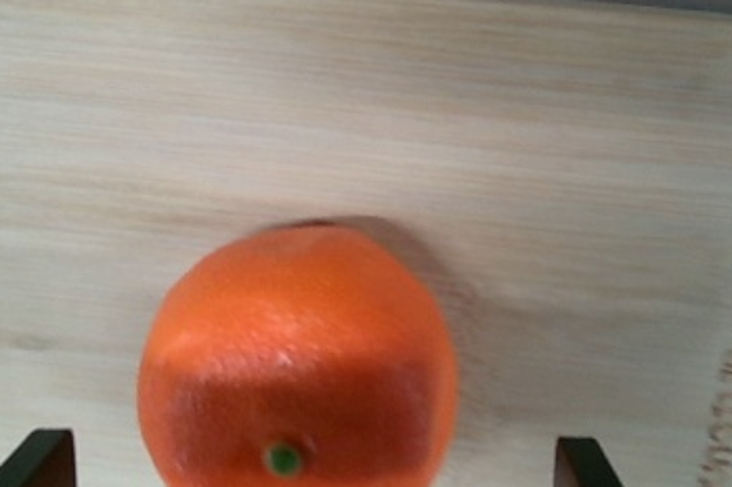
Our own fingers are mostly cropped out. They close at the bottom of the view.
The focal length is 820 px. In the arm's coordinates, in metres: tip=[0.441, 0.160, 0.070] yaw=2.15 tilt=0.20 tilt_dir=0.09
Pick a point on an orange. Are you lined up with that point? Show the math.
Orange: at (298, 378)
Where the gripper would land: (320, 461)
Error right in the picture: about -0.005 m
Error up in the picture: about 0.019 m
Picture right, in the arm's axes = (cos(yaw), sin(yaw)) = (cos(2.15), sin(2.15)) = (-0.547, 0.837)
Picture up, in the arm's axes = (-sin(yaw), cos(yaw)) = (-0.837, -0.547)
Move = error right * picture right + error up * picture up = -0.005 * (-0.547, 0.837) + 0.019 * (-0.837, -0.547) = (-0.013, -0.015) m
Goal = tip + move = (0.441, 0.160) + (-0.013, -0.015) = (0.428, 0.145) m
Distance to move = sqrt((-0.013)^2 + (-0.015)^2) = 0.01985 m
Lined up (within 0.02 m)? 0.01985 < 0.02, so yes
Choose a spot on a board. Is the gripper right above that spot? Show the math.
Board: at (638, 200)
Where the gripper would land: (320, 461)
Error right in the picture: about 0.074 m
Error up in the picture: about 0.041 m
Picture right, in the arm's axes = (cos(yaw), sin(yaw)) = (cos(2.15), sin(2.15)) = (-0.547, 0.837)
Picture up, in the arm's axes = (-sin(yaw), cos(yaw)) = (-0.837, -0.547)
Move = error right * picture right + error up * picture up = 0.074 * (-0.547, 0.837) + 0.041 * (-0.837, -0.547) = (-0.075, 0.040) m
Goal = tip + move = (0.441, 0.160) + (-0.075, 0.040) = (0.366, 0.200) m
Distance to move = sqrt((-0.075)^2 + 0.040^2) = 0.085 m
Lined up (within 0.02 m)? 0.085 >= 0.02, so no
